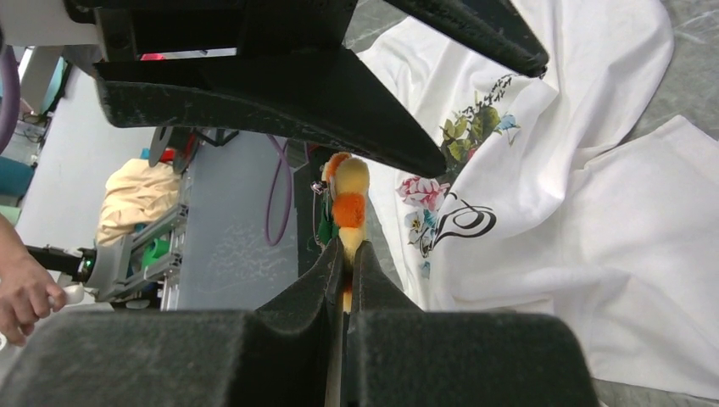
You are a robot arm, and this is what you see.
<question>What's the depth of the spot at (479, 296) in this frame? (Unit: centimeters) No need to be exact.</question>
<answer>25</answer>
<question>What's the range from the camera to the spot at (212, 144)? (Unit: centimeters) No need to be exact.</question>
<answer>83</answer>
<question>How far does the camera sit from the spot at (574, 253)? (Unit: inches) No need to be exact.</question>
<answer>12</answer>
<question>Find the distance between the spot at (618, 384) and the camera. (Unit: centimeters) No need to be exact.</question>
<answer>27</answer>
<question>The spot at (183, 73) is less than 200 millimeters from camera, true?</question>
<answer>yes</answer>
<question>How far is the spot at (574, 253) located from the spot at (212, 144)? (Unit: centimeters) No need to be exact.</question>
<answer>76</answer>
